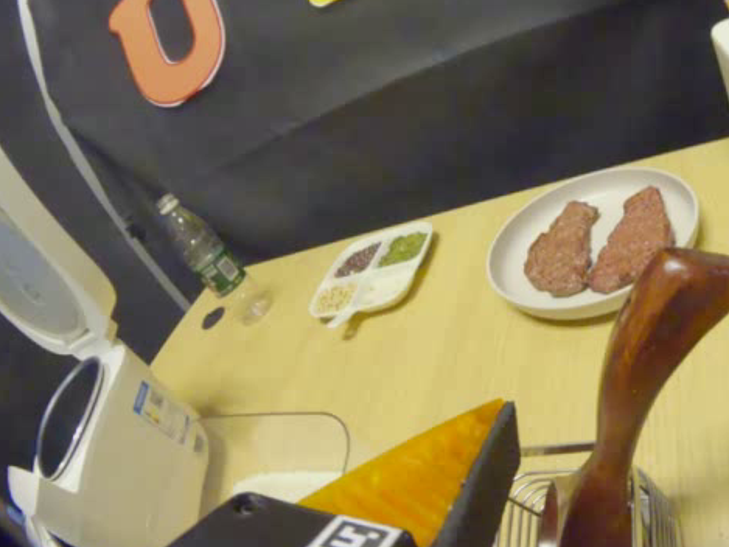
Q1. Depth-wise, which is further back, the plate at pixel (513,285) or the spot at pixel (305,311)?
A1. Checking the plate at pixel (513,285) against the spot at pixel (305,311), the farther from the camera turns out to be the spot at pixel (305,311).

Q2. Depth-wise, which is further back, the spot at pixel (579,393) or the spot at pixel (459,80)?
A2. Checking the spot at pixel (579,393) against the spot at pixel (459,80), the farther from the camera turns out to be the spot at pixel (459,80).

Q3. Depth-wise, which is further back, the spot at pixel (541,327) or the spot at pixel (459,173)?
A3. Checking the spot at pixel (541,327) against the spot at pixel (459,173), the farther from the camera turns out to be the spot at pixel (459,173).

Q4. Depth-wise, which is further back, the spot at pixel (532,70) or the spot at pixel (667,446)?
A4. Checking the spot at pixel (532,70) against the spot at pixel (667,446), the farther from the camera turns out to be the spot at pixel (532,70).

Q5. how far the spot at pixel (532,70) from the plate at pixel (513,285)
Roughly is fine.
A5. Taking depth into account, the spot at pixel (532,70) and the plate at pixel (513,285) are 36 cm apart.

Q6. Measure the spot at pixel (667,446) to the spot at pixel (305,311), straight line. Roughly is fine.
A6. The real-world distance between the spot at pixel (667,446) and the spot at pixel (305,311) is approximately 52 cm.

